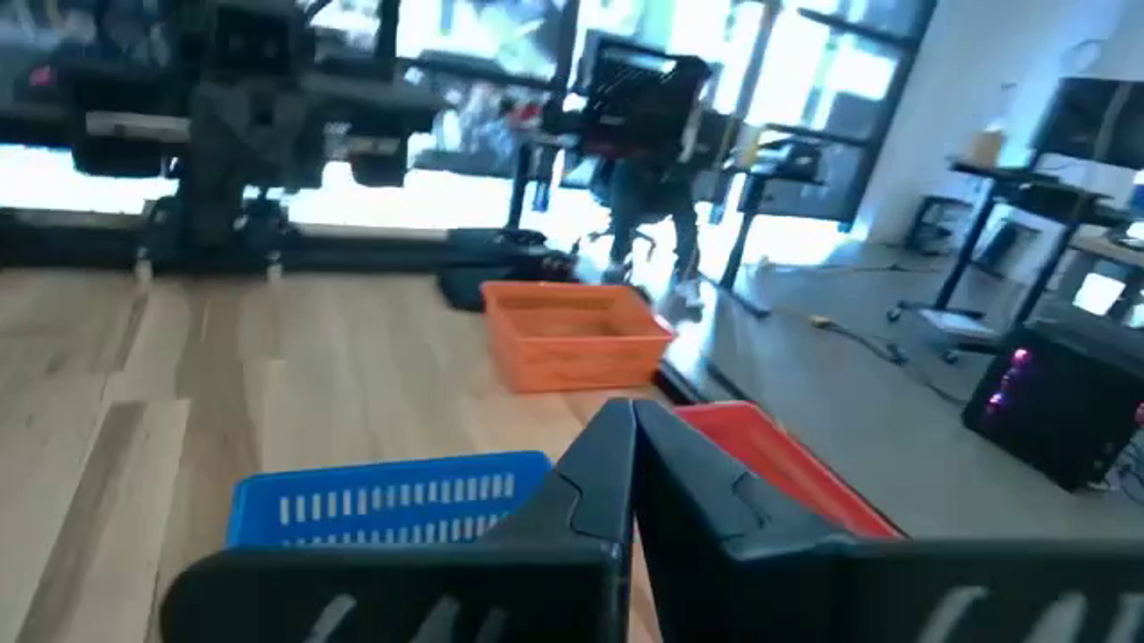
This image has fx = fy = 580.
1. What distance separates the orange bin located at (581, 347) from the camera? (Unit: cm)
It's about 48.0 centimetres away.
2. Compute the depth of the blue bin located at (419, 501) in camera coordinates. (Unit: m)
About 0.301 metres from the camera.
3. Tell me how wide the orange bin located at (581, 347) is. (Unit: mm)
Probably around 159 millimetres.
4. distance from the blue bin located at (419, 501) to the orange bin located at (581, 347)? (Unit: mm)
About 211 millimetres apart.
